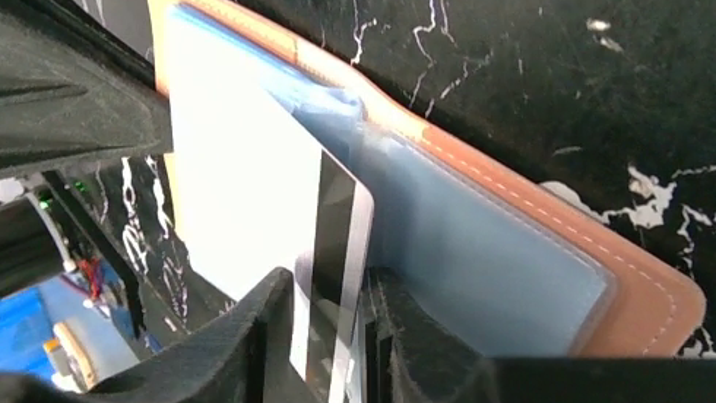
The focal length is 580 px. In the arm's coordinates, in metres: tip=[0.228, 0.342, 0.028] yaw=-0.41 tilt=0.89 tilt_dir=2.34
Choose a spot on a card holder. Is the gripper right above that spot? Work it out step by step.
Card holder: at (500, 260)
Going straight down, the gripper lands at: (326, 276)
Offset right in the picture ≈ 0.045 m
Offset up in the picture ≈ 0.028 m
Picture right, in the arm's axes = (cos(yaw), sin(yaw)) = (cos(-0.41), sin(-0.41)) = (0.917, -0.399)
Picture up, in the arm's axes = (-sin(yaw), cos(yaw)) = (0.399, 0.917)
Move = offset right × picture right + offset up × picture up = 0.045 × (0.917, -0.399) + 0.028 × (0.399, 0.917) = (0.052, 0.008) m
Goal = tip + move = (0.228, 0.342) + (0.052, 0.008) = (0.280, 0.350) m
Distance to move = √(0.052² + 0.008²) = 0.053 m
Lined up (within 0.02 m)? 0.053 ≥ 0.02, so no
